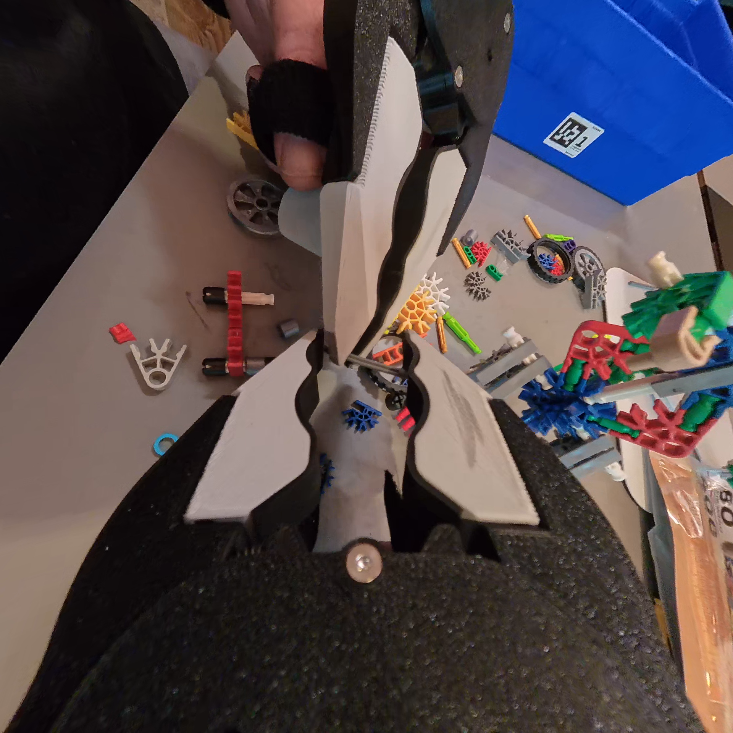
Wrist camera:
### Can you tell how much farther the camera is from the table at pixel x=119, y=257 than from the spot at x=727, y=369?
0.060 m

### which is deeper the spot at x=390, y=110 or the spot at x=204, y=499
The spot at x=390, y=110

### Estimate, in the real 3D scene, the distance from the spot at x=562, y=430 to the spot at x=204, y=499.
0.131 m

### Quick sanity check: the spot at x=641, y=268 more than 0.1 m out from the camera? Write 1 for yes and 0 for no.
1

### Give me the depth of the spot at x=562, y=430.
0.128 m

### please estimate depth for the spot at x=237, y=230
0.179 m

